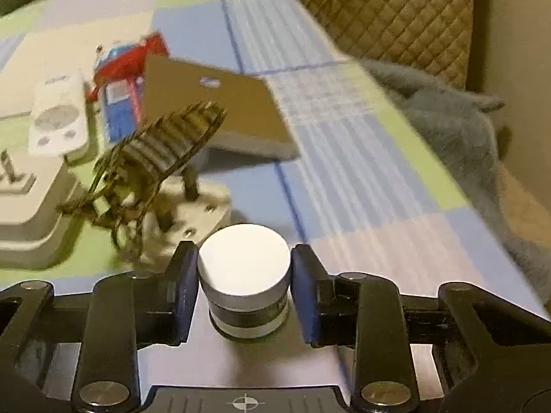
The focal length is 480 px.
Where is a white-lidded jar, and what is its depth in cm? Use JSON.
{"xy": [243, 262], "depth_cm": 13.2}
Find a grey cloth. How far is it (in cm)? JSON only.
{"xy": [451, 120], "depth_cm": 66.3}
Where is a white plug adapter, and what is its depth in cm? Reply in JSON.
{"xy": [18, 201], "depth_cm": 21.7}
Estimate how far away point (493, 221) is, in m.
0.59
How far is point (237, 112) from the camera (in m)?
0.28
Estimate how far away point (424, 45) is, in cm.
80.5
